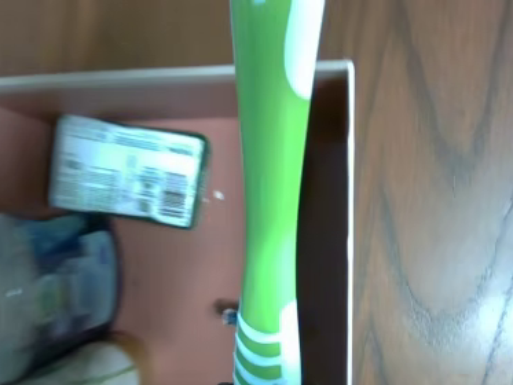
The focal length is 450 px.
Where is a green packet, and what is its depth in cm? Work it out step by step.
Location: (127, 169)
Edges: (54, 161), (203, 182)
Size in pixels = √((203 − 54)² + (182 − 161)²) = 150 px
True size ≈ 8.9 cm
Depth = focal length × true size ÷ size in pixels = 450 × 8.9 ÷ 150 = 26.7 cm
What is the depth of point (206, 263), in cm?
28.6
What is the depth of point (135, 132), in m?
0.258
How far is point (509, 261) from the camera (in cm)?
26.0
